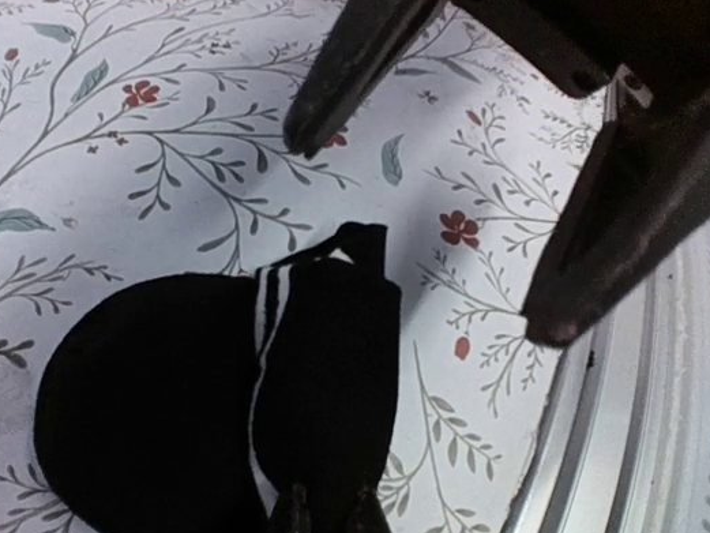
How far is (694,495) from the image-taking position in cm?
14.5

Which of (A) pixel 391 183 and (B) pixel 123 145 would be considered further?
(A) pixel 391 183

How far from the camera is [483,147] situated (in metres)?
0.208

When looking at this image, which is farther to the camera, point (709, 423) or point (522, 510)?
point (709, 423)

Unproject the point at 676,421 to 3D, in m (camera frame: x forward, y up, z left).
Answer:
(0.163, -0.067, -0.142)

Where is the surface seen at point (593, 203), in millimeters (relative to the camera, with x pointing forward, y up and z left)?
(97, 14, -55)

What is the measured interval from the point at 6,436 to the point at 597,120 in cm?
35.4

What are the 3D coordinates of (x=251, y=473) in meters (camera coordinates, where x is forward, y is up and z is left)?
(0.099, -0.048, 0.024)

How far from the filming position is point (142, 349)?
0.341 feet

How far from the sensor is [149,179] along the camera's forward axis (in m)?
0.136

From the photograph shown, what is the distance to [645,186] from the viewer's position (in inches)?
2.82

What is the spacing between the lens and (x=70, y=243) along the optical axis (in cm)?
11.5

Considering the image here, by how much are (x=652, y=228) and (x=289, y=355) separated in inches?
3.25

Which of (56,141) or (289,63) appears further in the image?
(289,63)

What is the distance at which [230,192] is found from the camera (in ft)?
0.473

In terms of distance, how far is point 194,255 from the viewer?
0.421 feet

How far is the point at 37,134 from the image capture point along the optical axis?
12.9 cm

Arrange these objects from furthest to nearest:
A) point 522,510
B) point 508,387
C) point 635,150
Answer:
1. point 508,387
2. point 522,510
3. point 635,150

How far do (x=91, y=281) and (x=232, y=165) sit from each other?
2.42 inches

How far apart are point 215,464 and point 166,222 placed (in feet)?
0.235

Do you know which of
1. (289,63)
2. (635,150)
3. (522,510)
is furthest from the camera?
(289,63)

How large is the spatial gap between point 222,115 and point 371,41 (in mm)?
110

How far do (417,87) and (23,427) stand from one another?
212 millimetres
